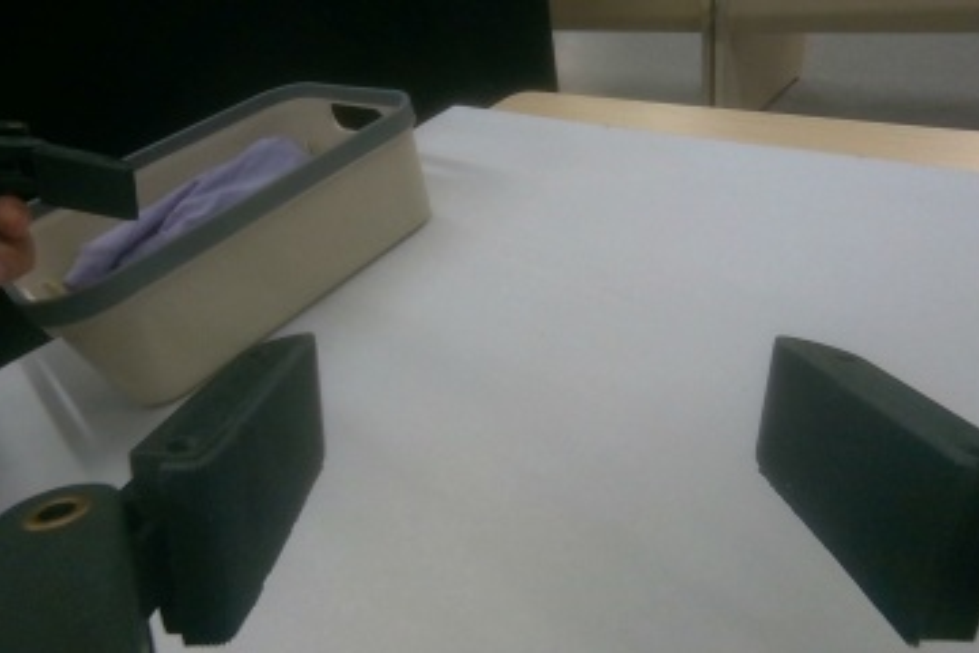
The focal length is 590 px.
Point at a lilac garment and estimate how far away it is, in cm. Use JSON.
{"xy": [273, 156], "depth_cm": 49.7}
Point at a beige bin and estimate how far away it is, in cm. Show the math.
Position in the image: (183, 306)
Endpoints: (52, 334), (413, 132)
Apparent size = sqrt((413 - 52)**2 + (334 - 132)**2) = 414 px
Actual size ~ 24.4 cm
Depth = focal length * actual size / apparent size = 590 * 24.4 / 414 = 34.8 cm
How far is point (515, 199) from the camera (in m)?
0.45
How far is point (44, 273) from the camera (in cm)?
42.7
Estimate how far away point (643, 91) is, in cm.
221.7
